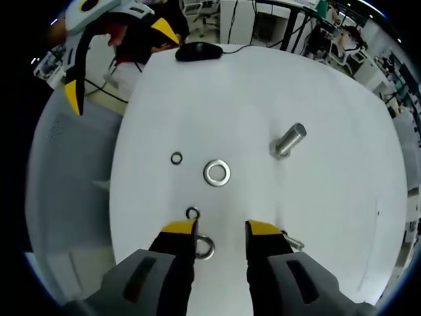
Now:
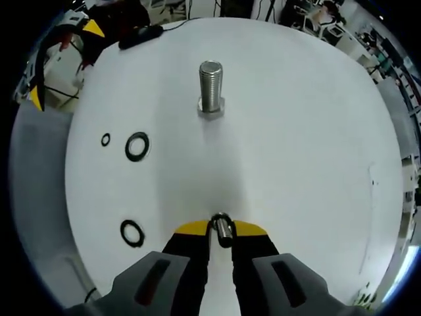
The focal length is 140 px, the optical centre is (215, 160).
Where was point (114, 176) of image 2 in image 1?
[187, 196]
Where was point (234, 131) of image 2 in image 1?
[293, 170]
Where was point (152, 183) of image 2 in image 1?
[228, 206]
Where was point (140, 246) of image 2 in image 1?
[205, 257]
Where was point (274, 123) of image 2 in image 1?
[317, 165]
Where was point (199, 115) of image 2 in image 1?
[270, 154]
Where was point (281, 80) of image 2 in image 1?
[324, 127]
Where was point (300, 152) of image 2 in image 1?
[331, 188]
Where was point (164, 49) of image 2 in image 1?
[228, 76]
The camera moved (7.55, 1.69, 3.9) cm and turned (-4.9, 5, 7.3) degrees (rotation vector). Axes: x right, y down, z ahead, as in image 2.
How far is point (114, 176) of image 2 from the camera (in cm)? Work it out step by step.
Same point in image 1: (187, 196)
Lens distortion: too large to triangulate
Estimated depth ≈ 13.6 cm
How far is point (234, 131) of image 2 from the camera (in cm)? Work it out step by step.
Same point in image 1: (293, 170)
Lens distortion: too large to triangulate
Estimated depth ≈ 15.1 cm
